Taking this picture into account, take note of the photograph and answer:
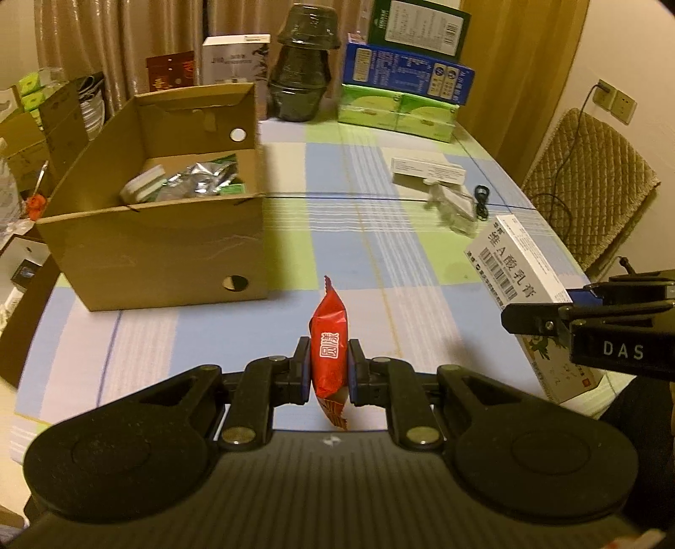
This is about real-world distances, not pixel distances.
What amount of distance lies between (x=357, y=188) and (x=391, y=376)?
43.2 centimetres

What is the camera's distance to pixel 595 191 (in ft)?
2.244

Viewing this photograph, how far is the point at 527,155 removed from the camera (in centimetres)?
100.1

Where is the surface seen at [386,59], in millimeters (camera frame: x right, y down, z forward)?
(112, -430, 543)

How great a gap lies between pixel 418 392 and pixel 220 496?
57mm

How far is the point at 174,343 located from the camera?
0.277 meters

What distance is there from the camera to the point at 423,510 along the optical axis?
0.039m

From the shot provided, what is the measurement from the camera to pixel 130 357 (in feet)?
0.842

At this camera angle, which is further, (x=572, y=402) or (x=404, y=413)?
(x=572, y=402)

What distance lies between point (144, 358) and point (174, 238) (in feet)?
0.414

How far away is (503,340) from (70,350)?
1.600ft

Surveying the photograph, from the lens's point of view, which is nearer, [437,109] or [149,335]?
[149,335]

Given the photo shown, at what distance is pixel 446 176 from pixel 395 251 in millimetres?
175

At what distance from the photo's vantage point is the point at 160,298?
28.8 cm

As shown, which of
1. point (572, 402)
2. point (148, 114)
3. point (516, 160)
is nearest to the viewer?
point (572, 402)

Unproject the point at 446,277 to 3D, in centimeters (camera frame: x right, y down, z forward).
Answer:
(14.4, 1.1, 38.3)

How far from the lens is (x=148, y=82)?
0.484 metres

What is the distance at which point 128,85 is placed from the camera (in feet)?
3.872

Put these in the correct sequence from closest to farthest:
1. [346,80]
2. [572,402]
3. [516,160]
[572,402] < [346,80] < [516,160]

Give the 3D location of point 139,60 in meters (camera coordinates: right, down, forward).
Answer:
(-0.974, -1.046, 1.101)

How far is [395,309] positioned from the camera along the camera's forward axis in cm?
34.1

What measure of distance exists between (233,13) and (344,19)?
547 mm
